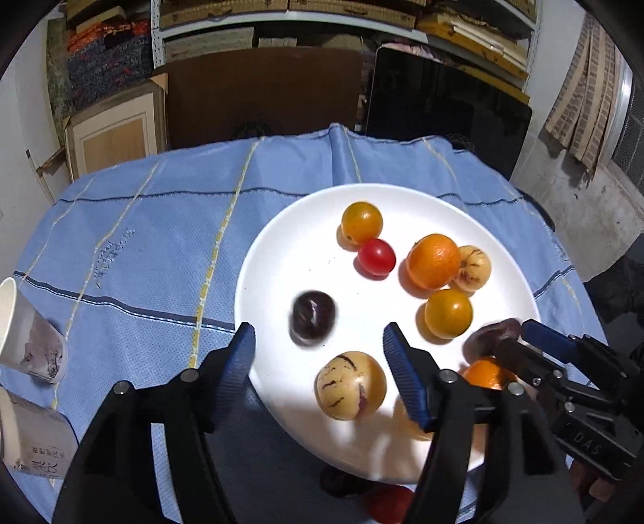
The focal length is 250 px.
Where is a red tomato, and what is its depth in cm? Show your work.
Pixel: (377, 257)
Opposite edges: (363, 244), (390, 271)
Size in pixels = √((390 − 363)² + (271 − 244)²) = 38 px
Physical size ≈ 3.1 cm
Distance = focal length × physical size / size in pixels = 250 × 3.1 / 38 = 20.4 cm
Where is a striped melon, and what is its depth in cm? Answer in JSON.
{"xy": [475, 268], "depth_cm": 17.6}
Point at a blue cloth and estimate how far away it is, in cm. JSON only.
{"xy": [140, 242], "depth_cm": 21.5}
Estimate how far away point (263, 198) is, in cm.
26.4
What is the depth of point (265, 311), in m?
0.161
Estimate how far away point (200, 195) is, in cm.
26.7
